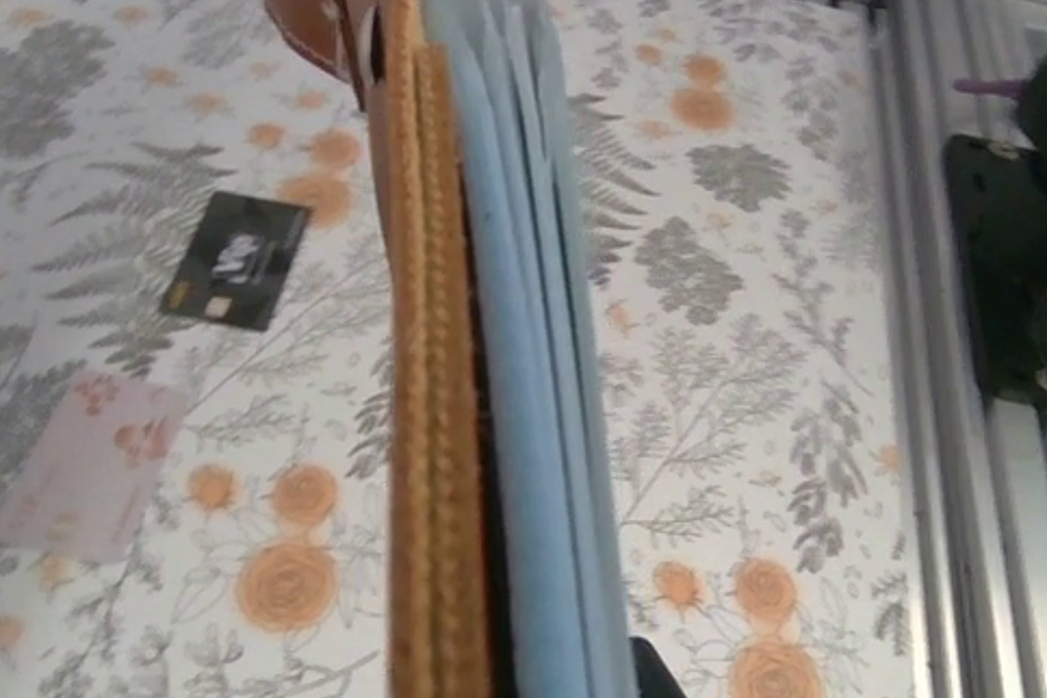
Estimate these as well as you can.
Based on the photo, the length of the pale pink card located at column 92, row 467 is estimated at 9 cm.
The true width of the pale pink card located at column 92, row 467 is 6 cm.
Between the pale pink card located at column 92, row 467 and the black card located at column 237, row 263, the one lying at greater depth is the black card.
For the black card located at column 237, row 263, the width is 5 cm.
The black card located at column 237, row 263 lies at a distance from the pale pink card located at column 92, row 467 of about 13 cm.
